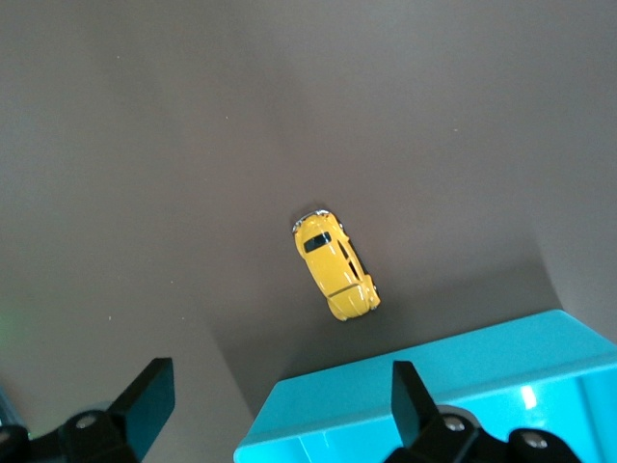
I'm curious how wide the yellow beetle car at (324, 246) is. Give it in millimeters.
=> About 46 millimeters
